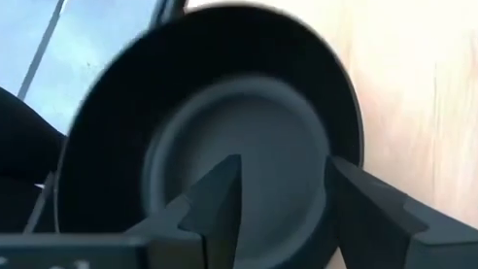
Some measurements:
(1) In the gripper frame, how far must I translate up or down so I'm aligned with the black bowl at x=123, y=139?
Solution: 2.6 cm down
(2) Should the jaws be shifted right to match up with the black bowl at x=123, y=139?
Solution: no
